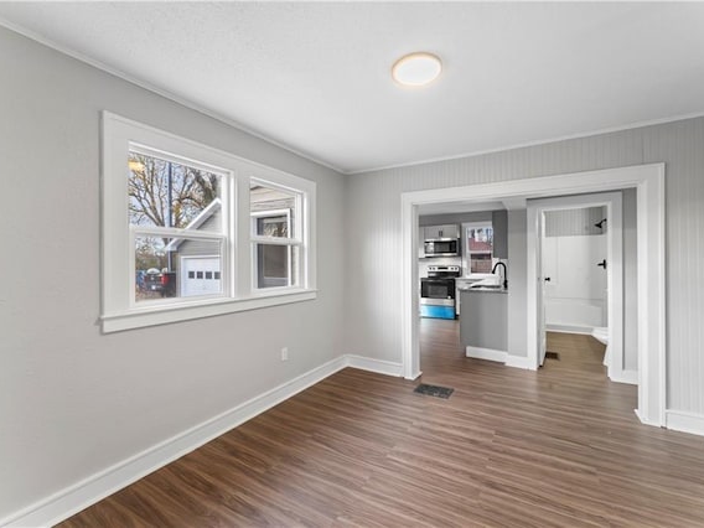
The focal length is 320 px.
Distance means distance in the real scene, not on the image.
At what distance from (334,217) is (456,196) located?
1.50m

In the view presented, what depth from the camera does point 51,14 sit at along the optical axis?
1575mm

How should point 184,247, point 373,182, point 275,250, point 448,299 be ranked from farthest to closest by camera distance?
point 448,299
point 373,182
point 275,250
point 184,247

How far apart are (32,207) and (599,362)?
5.76 metres

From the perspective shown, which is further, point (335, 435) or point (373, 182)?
point (373, 182)

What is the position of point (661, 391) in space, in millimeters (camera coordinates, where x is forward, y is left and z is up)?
(2549, -2545, -1045)

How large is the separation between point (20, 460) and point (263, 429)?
143 cm

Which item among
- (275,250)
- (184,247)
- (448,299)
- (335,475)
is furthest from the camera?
(448,299)

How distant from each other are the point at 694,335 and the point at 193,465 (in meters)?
3.89

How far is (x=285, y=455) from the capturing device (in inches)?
91.1

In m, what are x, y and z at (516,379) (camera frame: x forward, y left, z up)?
(3.65, -1.91, -1.34)

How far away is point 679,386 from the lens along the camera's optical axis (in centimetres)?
251

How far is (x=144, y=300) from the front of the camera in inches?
89.1

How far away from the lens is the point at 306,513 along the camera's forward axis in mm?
1781

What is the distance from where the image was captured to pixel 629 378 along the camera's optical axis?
345cm

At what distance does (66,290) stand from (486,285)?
16.5ft

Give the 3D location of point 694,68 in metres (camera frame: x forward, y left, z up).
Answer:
(1.90, -2.10, 1.20)

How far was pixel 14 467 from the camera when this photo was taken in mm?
1636

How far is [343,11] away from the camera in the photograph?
1482 millimetres

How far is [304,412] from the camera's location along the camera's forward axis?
297cm

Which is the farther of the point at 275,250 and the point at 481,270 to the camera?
the point at 481,270

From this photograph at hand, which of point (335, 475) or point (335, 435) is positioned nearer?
point (335, 475)

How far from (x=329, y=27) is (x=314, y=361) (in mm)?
3116
